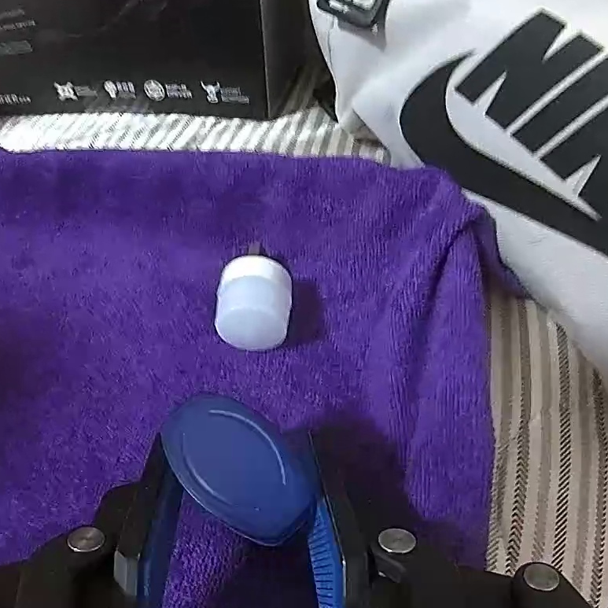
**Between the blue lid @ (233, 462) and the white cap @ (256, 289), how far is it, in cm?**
Estimated: 6.4 centimetres.

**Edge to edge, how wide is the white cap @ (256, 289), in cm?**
roughly 2.2 centimetres

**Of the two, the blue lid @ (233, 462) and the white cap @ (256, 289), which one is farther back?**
It would be the white cap.

